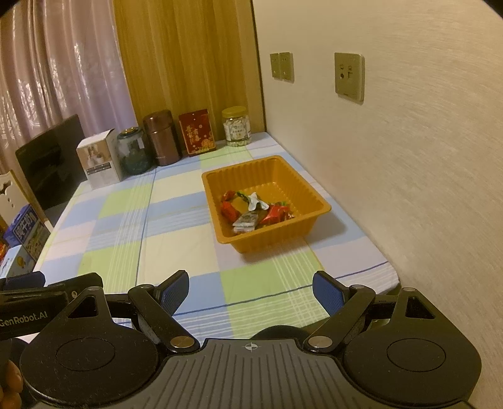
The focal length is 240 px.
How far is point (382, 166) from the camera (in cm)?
34.4
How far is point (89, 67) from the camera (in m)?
1.135
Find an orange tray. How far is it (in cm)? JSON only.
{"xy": [269, 176], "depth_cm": 62.3}
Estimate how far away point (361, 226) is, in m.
0.452
